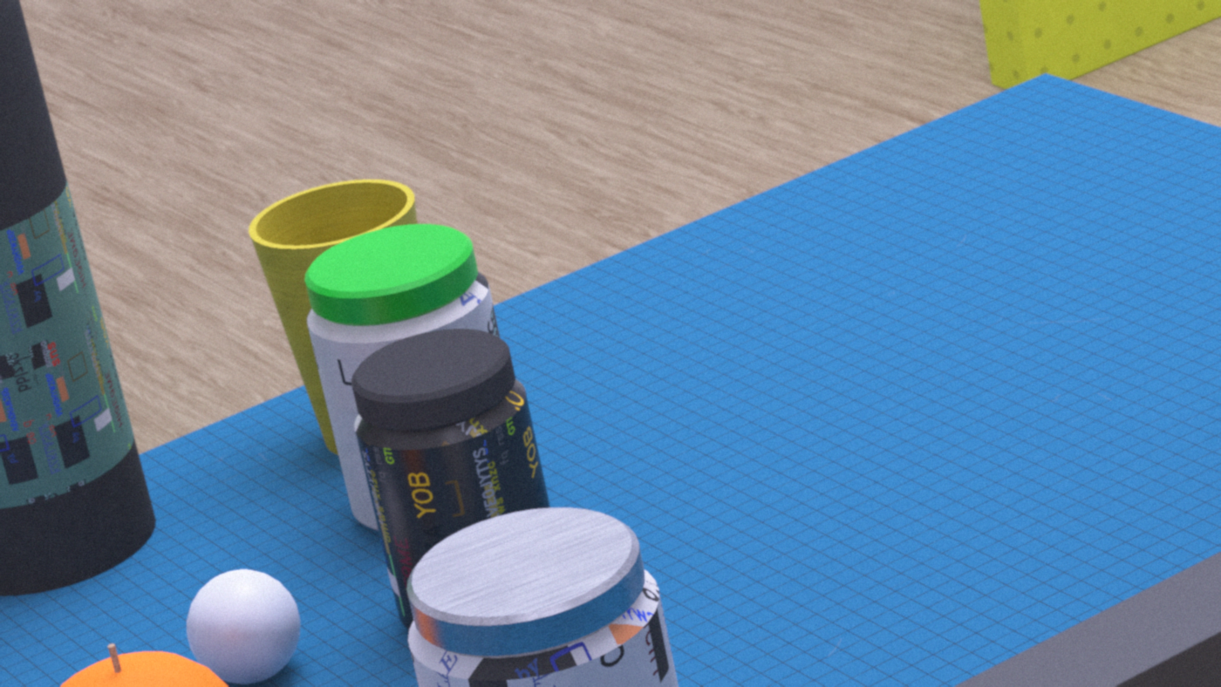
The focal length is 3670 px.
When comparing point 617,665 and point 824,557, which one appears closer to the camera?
point 617,665

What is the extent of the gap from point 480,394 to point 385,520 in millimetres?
65

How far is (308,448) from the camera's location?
1575mm

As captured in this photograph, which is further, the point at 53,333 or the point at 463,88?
the point at 463,88

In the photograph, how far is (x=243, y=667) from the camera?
1.370 m

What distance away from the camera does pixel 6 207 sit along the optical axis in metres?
1.436

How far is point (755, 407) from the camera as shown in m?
1.530

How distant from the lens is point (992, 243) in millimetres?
1641

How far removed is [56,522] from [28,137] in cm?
16.0

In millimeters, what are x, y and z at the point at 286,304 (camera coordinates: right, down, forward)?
(-135, -16, 1530)

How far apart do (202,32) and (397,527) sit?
3741mm

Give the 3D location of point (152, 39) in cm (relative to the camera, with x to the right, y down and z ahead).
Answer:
(-63.1, -41.9, 505.8)

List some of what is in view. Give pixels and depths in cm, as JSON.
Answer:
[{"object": "jar", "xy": [539, 606], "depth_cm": 114.6}]

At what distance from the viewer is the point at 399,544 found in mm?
1372

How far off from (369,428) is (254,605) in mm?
79

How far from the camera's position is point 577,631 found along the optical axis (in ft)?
3.769

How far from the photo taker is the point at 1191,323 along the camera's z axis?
152.6 cm

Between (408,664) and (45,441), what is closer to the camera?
(408,664)
